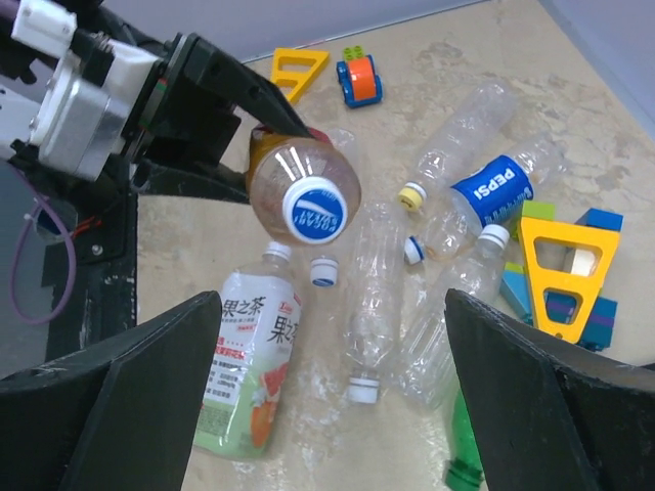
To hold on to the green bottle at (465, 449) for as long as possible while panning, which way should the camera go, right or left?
right
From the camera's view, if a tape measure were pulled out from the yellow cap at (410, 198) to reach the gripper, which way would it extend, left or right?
left
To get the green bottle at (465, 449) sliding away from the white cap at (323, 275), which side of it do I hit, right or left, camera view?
left
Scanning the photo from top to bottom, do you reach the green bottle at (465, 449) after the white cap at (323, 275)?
yes
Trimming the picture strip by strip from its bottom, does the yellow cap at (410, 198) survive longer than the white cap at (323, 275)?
yes
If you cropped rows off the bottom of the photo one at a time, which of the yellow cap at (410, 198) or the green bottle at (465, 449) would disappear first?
the green bottle
